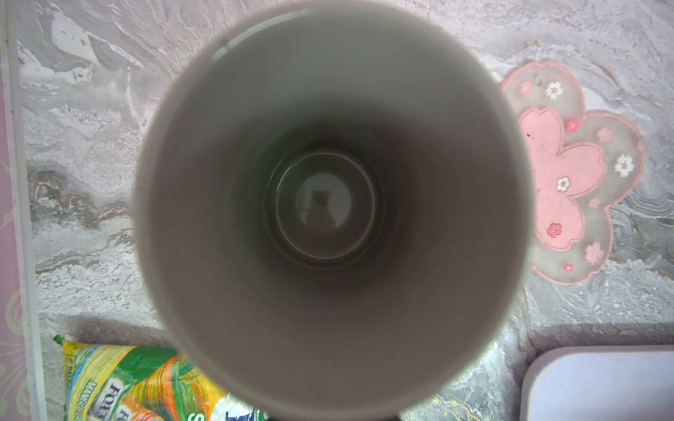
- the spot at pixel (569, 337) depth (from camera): 186 mm
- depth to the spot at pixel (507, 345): 185 mm
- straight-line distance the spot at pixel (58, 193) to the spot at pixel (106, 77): 84 mm
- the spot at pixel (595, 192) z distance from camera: 173 mm
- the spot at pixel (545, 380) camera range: 185 mm
